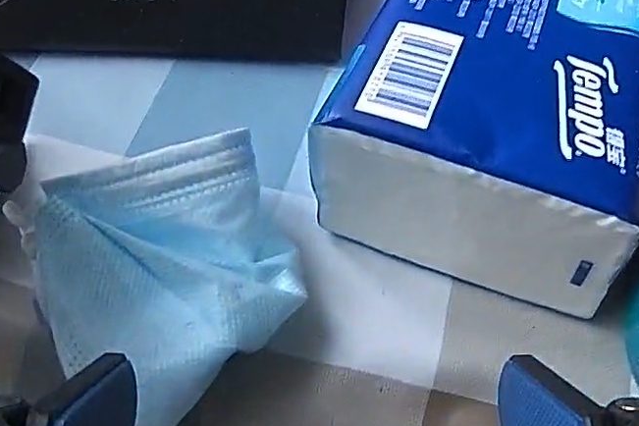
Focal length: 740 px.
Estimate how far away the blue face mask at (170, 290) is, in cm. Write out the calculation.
Physical span ≈ 7.5 cm
Edge pixels: (50, 333), (293, 248)
Span in pixels = sqrt((293 - 50)^2 + (333 - 248)^2) = 257 px
Depth = focal length * physical span / span in pixels = 740 * 7.5 / 257 = 21.6 cm
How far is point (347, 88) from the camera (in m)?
0.205
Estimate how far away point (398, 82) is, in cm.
20.4
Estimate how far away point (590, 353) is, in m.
0.216
